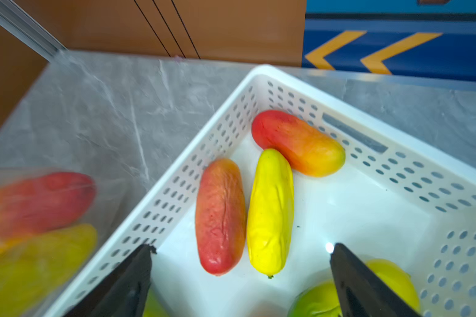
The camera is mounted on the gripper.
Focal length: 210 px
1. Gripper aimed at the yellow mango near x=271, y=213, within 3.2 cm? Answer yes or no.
No
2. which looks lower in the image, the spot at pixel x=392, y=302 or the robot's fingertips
The spot at pixel x=392, y=302
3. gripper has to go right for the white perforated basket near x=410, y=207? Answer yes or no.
Yes
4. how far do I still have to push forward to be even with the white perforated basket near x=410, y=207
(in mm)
110 mm
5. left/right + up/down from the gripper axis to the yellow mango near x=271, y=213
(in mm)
29 mm right, then 70 mm down
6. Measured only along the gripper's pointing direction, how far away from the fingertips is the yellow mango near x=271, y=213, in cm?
9.3 cm
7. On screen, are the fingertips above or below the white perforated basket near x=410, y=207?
Below
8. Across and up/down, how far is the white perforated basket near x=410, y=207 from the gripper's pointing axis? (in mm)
186 mm right, then 79 mm down
